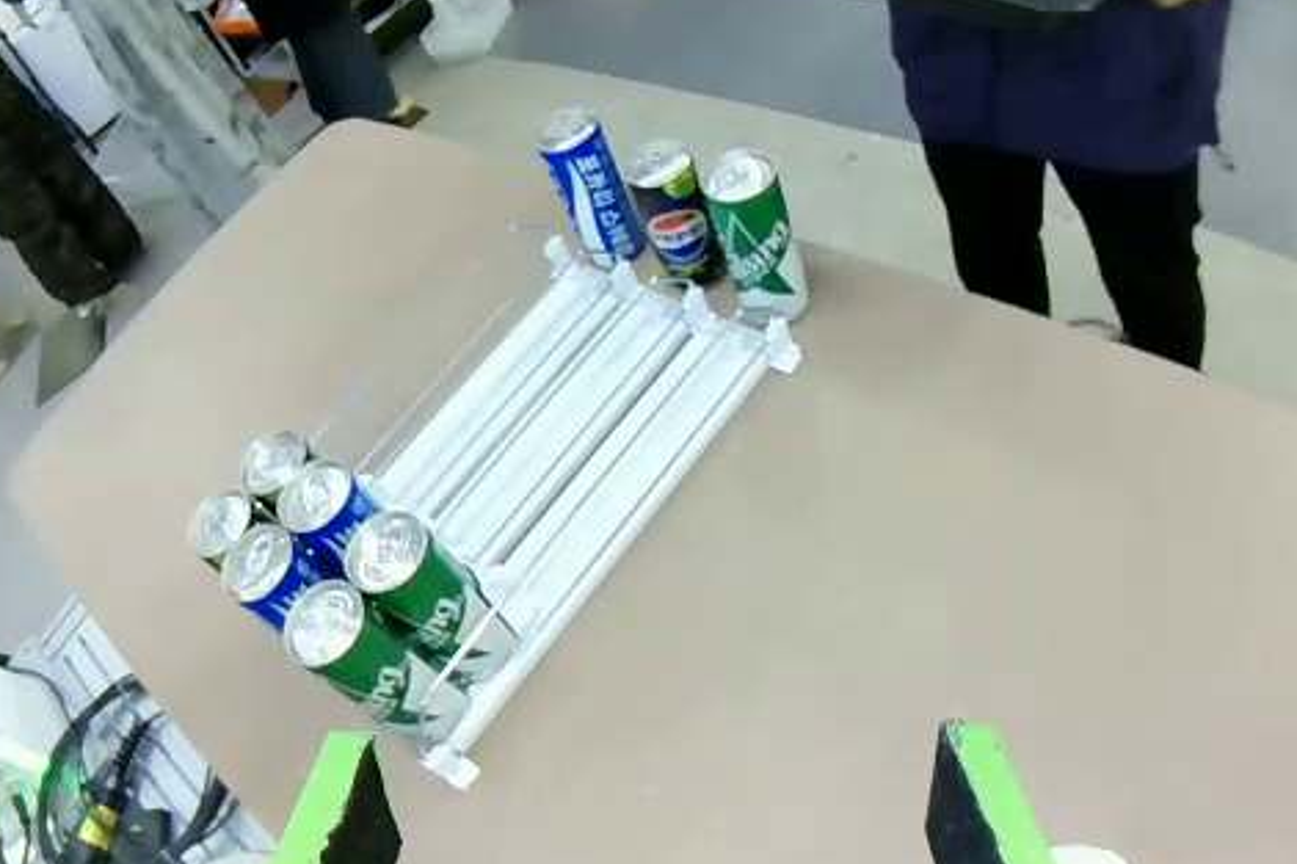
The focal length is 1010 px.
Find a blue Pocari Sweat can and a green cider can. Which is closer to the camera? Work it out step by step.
Blue Pocari Sweat can: pixel (324, 506), depth ≈ 57.2 cm
Green cider can: pixel (340, 641), depth ≈ 51.1 cm
Comparison: 51.1 < 57.2
Closer to the camera: green cider can
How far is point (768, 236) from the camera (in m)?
0.68
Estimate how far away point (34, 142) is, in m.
2.26
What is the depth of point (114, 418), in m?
0.92
